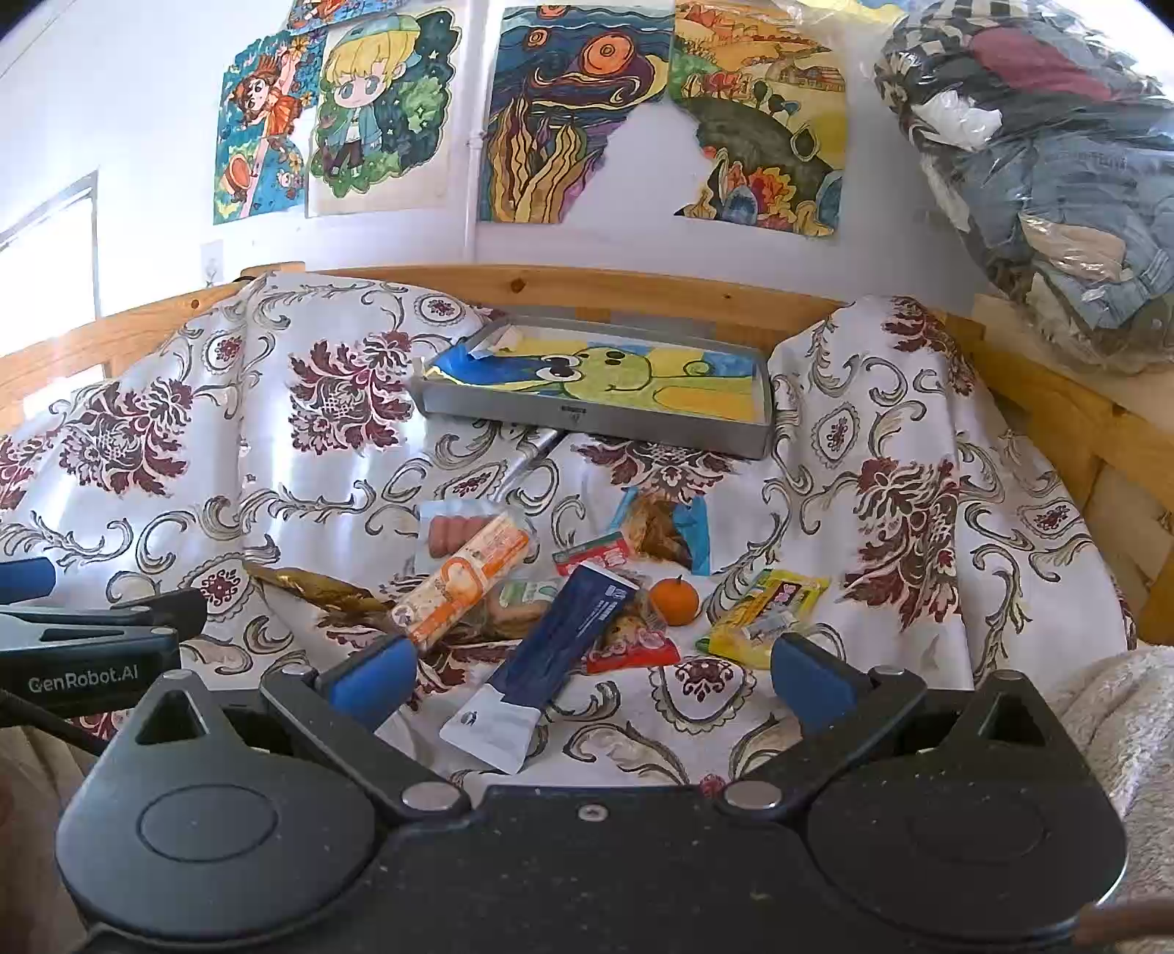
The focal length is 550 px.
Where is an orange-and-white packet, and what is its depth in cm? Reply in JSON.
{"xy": [463, 580], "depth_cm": 36.6}
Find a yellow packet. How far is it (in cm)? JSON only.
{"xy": [764, 605], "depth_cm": 37.1}
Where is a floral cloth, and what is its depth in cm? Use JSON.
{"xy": [221, 470], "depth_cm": 44.7}
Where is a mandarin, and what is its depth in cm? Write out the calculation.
Position in the image: (676, 600)
Endpoints: (656, 581), (694, 619)
Size in the image = √((694 - 656)² + (619 - 581)²) = 54 px
Actual size ≈ 3.8 cm
Depth = focal length · actual size / size in the image = 550 · 3.8 / 54 = 38.7 cm
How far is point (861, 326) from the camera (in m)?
0.552
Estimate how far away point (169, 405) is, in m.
0.443
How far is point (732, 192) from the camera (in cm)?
68.0
